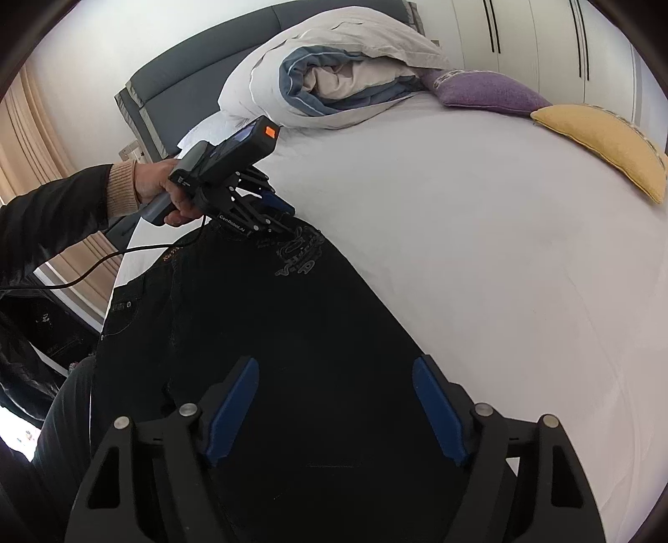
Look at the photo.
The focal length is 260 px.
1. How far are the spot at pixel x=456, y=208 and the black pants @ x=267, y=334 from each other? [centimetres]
27.5 centimeters
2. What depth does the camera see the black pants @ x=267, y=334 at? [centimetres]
21.8 centimeters
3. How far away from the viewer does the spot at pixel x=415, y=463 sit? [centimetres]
12.9 centimeters
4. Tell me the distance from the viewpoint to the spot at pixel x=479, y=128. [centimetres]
42.6 centimeters
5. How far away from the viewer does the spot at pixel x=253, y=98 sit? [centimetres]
49.4 centimeters
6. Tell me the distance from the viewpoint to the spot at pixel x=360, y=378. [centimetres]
17.4 centimeters
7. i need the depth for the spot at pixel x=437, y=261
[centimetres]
25.8 centimeters
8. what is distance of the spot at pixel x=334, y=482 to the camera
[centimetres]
13.7 centimeters
